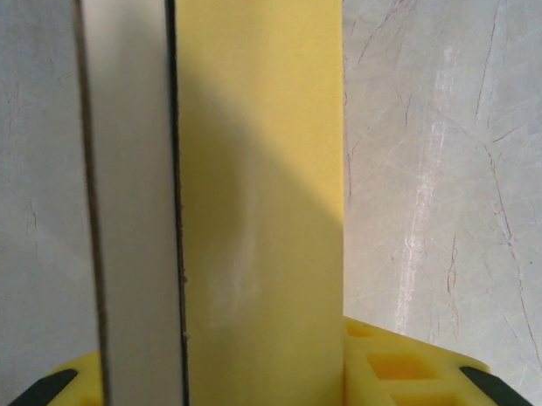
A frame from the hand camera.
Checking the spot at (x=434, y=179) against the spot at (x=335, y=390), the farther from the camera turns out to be the spot at (x=434, y=179).
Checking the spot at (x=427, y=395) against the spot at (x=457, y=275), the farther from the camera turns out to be the spot at (x=457, y=275).
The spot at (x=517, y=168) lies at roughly 7.6 in from the camera.
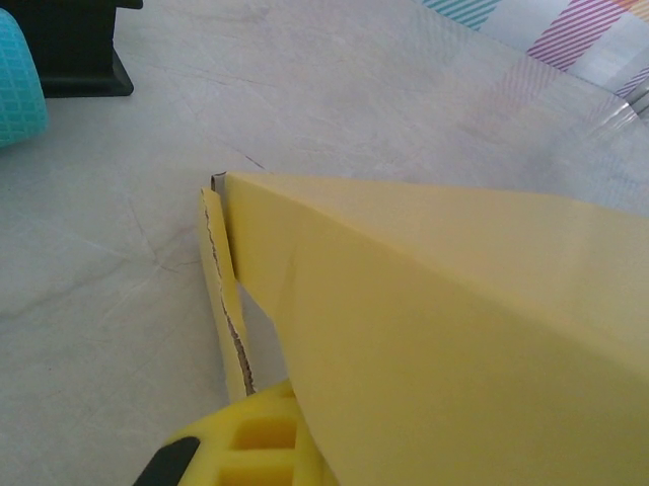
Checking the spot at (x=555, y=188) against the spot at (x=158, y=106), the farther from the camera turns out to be the spot at (x=555, y=188).
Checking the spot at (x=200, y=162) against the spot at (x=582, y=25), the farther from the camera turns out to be the spot at (x=582, y=25).
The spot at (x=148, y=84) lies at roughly 7.0 in from the camera.
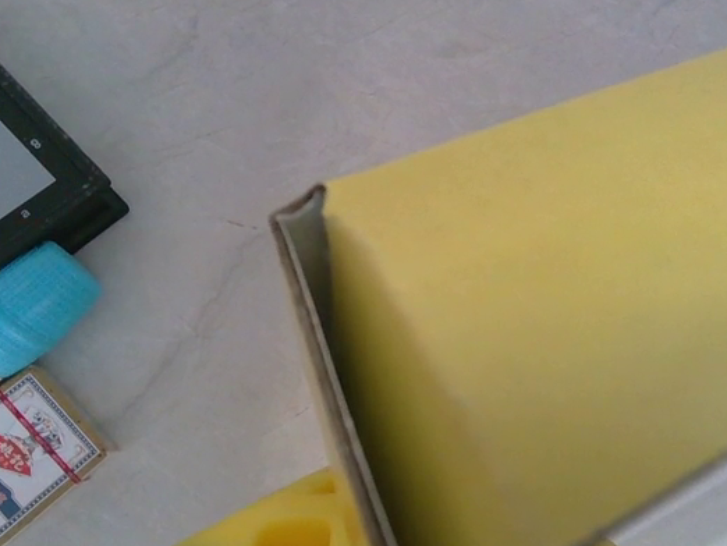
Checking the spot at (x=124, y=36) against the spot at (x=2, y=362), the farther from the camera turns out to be the spot at (x=124, y=36).
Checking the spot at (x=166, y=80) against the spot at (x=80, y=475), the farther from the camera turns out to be the spot at (x=166, y=80).
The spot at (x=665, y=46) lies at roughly 16.3 in from the camera.
